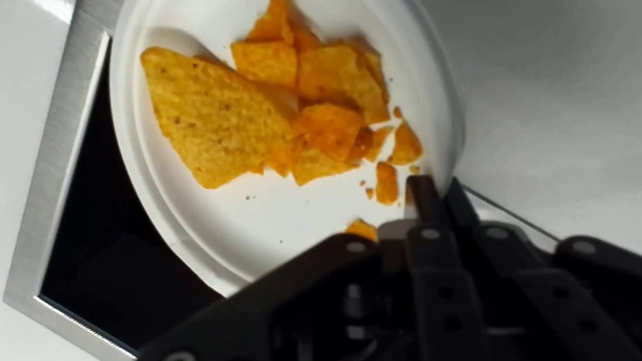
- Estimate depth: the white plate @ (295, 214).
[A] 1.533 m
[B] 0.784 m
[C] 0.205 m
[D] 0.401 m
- C
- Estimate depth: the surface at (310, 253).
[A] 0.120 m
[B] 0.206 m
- A
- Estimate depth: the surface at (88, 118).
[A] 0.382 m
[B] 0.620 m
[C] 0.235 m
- C
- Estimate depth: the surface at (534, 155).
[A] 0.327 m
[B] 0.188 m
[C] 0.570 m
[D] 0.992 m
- B
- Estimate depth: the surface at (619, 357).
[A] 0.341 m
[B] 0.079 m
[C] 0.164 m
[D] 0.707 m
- B
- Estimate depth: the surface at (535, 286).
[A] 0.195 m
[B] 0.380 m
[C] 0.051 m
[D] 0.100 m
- D
